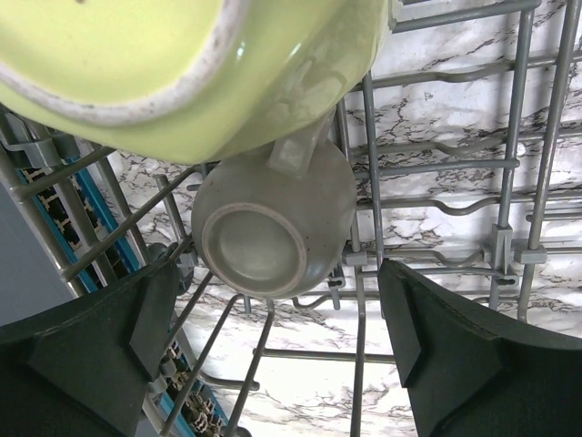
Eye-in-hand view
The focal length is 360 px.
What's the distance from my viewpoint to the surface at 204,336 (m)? I'd say 0.264 m.
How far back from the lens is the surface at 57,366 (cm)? The camera is 7.2 cm from the surface at 57,366.
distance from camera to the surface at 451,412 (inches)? Around 3.2 in.
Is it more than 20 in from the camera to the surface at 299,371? no
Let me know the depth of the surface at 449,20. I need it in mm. Roughly 129 mm.
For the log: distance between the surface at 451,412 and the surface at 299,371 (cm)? Roughly 19.8 cm.
